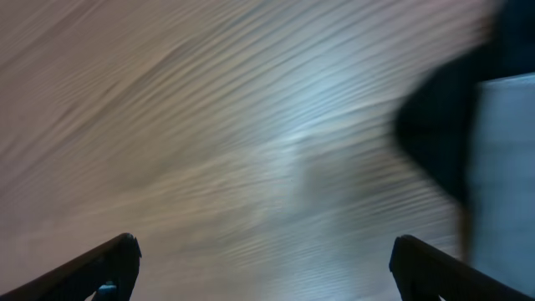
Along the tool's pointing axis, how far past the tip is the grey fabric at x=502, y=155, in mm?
Around 98mm
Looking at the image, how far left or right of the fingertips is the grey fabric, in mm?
Right: 166mm
